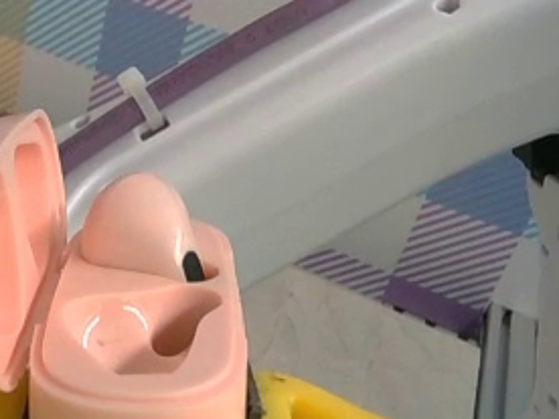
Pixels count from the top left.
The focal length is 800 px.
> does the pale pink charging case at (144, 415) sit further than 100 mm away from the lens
no
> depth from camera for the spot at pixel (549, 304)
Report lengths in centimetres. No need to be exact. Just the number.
35
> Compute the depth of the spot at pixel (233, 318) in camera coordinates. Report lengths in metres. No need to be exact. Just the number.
0.08
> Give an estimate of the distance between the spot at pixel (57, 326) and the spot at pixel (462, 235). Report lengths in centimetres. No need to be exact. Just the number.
73
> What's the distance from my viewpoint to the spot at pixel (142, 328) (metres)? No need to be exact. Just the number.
0.08
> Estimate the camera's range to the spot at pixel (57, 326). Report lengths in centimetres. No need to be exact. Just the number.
7
